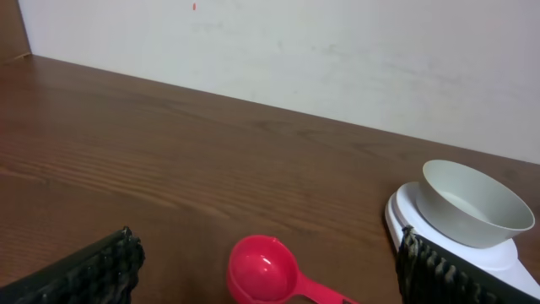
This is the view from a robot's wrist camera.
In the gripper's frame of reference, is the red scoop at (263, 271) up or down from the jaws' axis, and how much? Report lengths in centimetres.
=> 14.7 cm down.
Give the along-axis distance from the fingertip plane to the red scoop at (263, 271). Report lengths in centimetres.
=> 11.5 cm.
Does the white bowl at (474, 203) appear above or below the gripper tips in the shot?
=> Above.
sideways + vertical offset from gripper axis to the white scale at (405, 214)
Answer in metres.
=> 0.161 m to the right, 0.142 m down.
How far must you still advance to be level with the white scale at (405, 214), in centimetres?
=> 19.3 cm.
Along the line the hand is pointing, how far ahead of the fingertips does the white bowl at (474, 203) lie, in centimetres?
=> 22.3 cm.
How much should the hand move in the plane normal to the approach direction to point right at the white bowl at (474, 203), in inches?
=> 10.5 in to the right, 5.8 in down.
